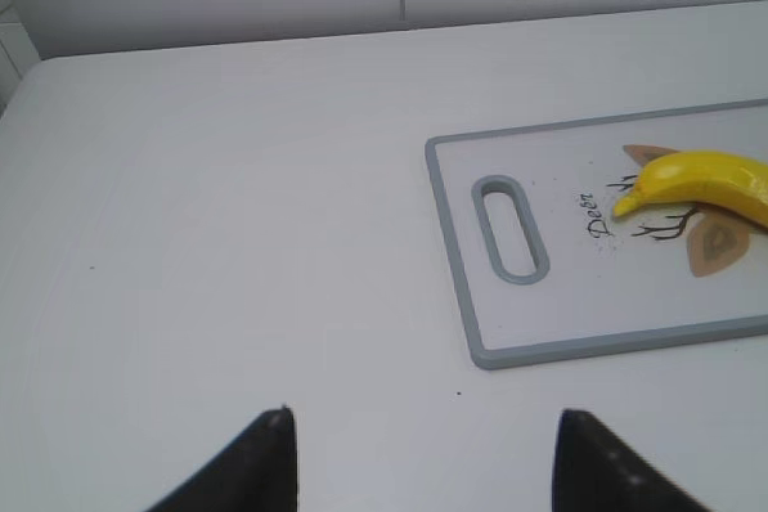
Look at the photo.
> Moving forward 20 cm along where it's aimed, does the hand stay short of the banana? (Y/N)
Y
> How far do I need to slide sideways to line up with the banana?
Probably 23 cm to the right.
